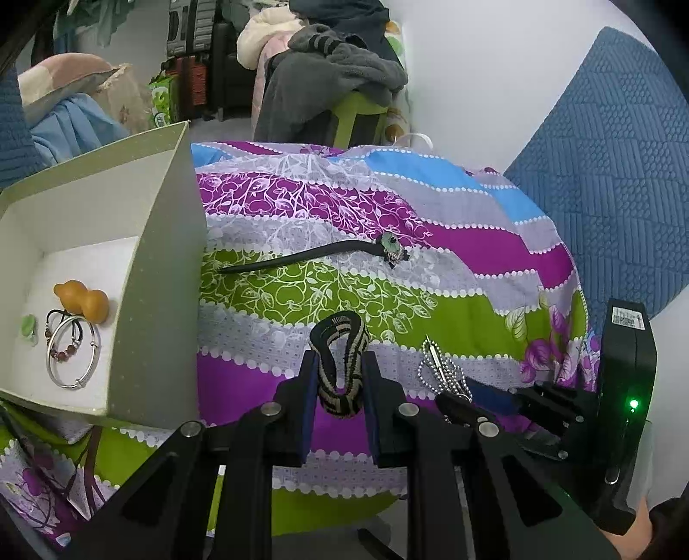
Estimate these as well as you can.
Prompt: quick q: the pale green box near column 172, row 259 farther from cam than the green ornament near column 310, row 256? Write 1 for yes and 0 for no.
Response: 0

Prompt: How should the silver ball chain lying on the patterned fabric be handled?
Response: It should be lifted gently and kept from tangling or snagging on the fabric.

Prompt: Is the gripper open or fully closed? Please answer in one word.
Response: Open

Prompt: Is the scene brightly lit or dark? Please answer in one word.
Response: Bright

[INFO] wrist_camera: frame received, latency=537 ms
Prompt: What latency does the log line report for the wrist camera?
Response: The log line reports a latency of 537 ms.

